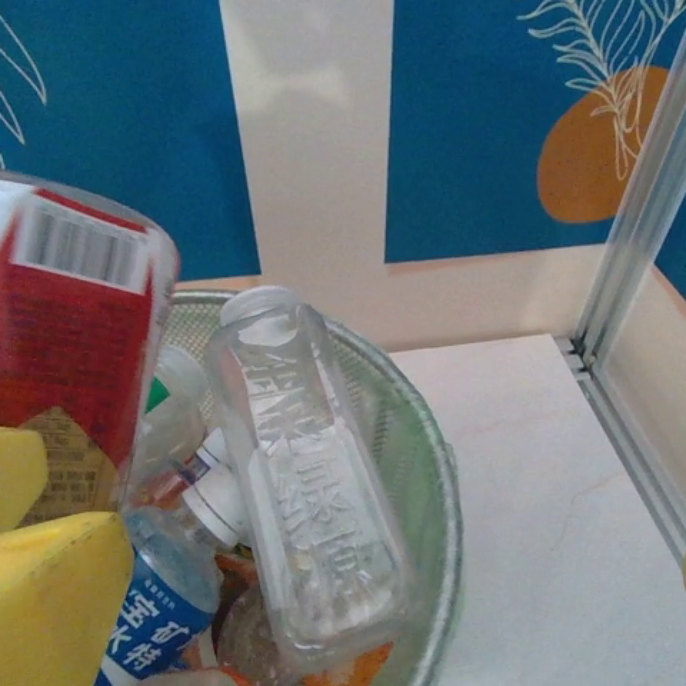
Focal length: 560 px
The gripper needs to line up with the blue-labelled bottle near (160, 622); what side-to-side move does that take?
My estimate is 8.9 centimeters to the left.
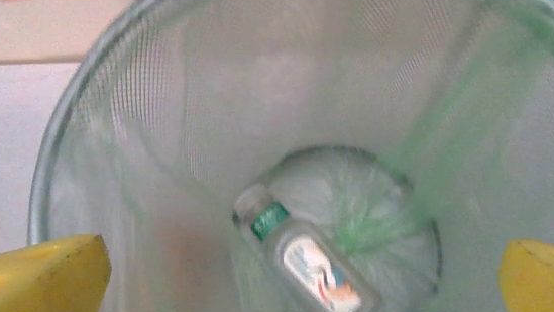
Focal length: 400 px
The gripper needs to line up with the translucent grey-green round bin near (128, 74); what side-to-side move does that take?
My estimate is 9.3 centimeters to the left.
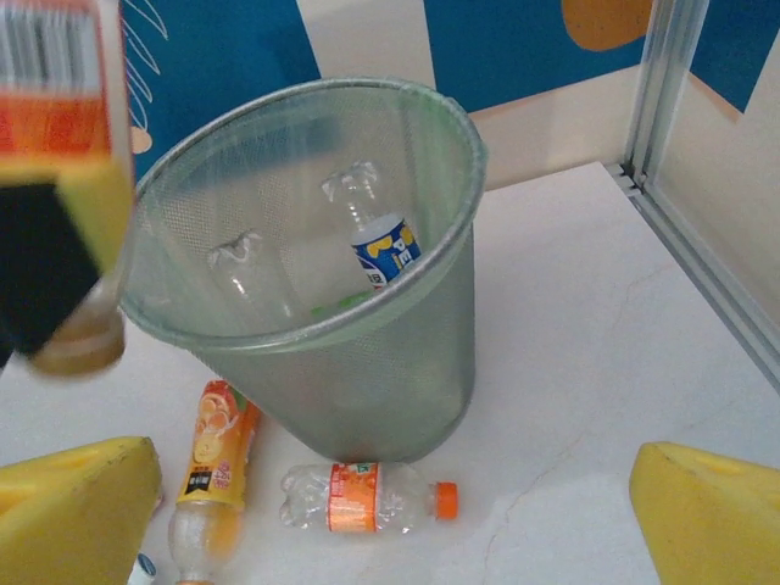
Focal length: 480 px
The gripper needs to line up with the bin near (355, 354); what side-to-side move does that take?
My estimate is 2.2 centimeters to the left.
